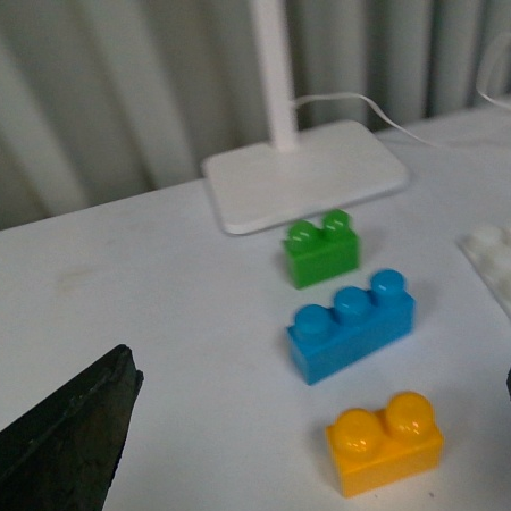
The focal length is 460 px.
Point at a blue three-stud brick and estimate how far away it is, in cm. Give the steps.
Location: (327, 337)
Edge pixels: (291, 353), (409, 294)
Apparent size = √((409 - 291)² + (353 - 294)²) = 132 px
Real size ≈ 9.7 cm
Distance from the camera = focal length · real size / apparent size = 460 · 9.7 / 132 = 33.8 cm
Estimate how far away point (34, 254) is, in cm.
51.6
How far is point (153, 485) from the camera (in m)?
0.30
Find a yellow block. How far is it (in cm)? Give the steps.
Location: (385, 445)
Edge pixels: (333, 458), (435, 424)
Apparent size = √((435 - 333)² + (458 - 424)²) = 108 px
Real size ≈ 6.0 cm
Distance from the camera = focal length · real size / apparent size = 460 · 6.0 / 108 = 25.6 cm
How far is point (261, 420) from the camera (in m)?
0.32
